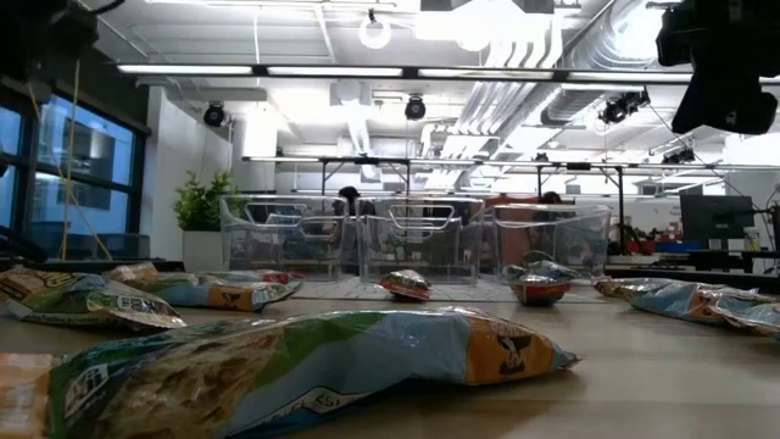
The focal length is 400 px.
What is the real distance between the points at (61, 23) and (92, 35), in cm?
2.6
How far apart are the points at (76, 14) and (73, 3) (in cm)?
2.0
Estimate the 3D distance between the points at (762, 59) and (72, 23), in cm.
65.9
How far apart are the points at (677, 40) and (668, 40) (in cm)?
0.8
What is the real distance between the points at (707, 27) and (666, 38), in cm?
3.9
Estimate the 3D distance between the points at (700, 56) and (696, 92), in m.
0.034
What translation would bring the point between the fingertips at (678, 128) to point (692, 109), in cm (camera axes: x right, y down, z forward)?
0.7, -1.6, -0.9
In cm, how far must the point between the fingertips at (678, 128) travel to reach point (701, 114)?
2.1
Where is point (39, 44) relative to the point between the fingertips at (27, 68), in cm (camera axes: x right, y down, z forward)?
0.9, -2.2, 0.2
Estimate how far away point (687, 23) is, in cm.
39.8
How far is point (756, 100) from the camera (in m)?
0.370
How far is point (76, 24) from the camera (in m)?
0.421
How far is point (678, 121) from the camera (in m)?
0.376
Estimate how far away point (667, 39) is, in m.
0.416
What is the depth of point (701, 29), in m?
0.391
